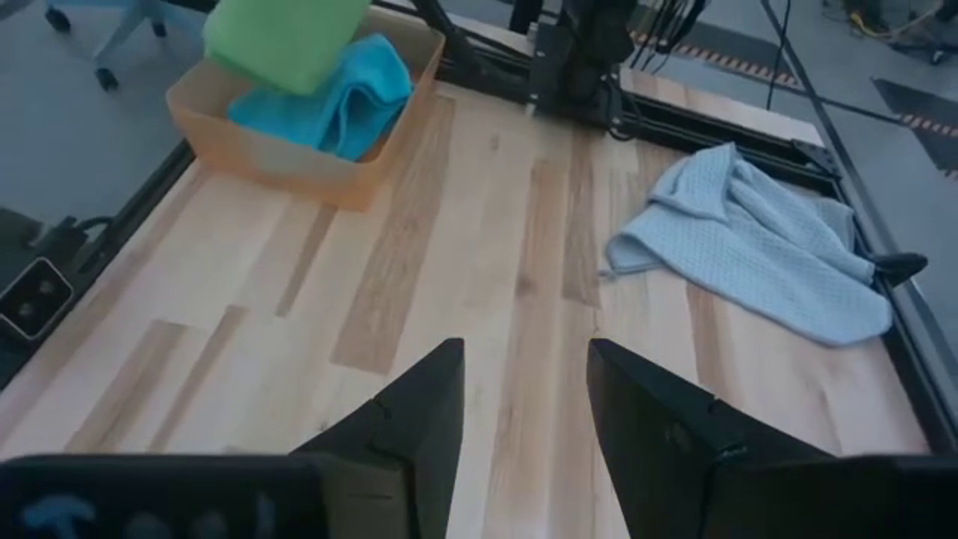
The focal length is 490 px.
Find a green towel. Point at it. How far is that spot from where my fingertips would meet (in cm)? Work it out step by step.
Where the fingertips would meet: pixel (529, 356), depth: about 10.9 cm
Green towel: pixel (277, 39), depth: about 40.3 cm
Ahead = object depth - fingertip depth = 40.3 - 10.9 = 29.4 cm
Right of the fingertips: about -18.1 cm
Down from the fingertips: about -21.3 cm
Total distance = sqrt(ahead^2 + right^2 + down^2) = sqrt(29.4^2 + (-18.1)^2 + (-21.3)^2) = 40.6 cm
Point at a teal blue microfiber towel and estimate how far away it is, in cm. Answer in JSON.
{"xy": [334, 120], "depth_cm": 45.9}
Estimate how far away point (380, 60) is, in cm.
47.6
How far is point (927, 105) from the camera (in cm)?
304.8
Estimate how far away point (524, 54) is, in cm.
66.4
